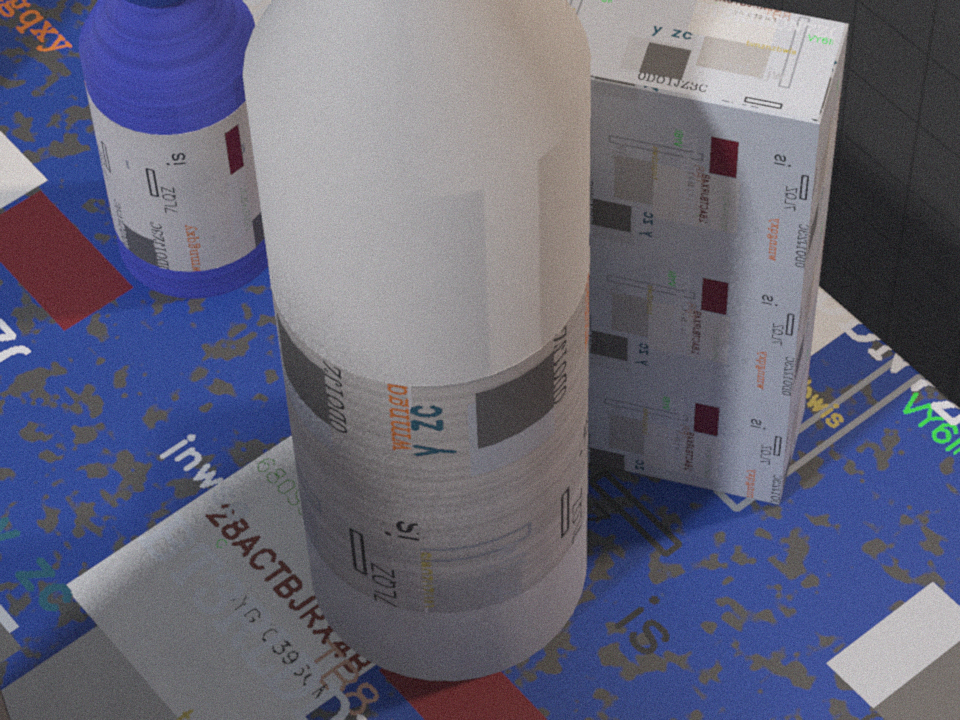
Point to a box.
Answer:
(706, 234)

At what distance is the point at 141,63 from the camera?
883 mm

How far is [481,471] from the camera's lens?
787 mm

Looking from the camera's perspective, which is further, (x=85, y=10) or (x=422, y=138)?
(x=85, y=10)

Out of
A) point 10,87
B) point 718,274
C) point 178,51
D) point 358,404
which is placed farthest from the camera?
point 10,87

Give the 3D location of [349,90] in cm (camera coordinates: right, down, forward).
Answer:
(-3.1, -6.5, 68.1)

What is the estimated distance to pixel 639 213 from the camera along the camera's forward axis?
814 millimetres

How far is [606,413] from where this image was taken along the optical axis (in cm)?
89.8

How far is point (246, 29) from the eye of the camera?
900 millimetres

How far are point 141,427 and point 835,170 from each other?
21.88 inches

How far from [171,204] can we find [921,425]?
0.256 meters

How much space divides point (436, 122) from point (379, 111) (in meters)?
0.014

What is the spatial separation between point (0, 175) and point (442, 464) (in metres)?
0.289

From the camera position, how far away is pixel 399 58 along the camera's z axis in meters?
0.674

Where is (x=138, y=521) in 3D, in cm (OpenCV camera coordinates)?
(-11.0, 5.2, 91.4)

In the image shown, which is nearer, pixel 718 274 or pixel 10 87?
pixel 718 274

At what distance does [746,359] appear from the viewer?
0.854m

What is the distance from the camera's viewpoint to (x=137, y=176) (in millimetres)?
920
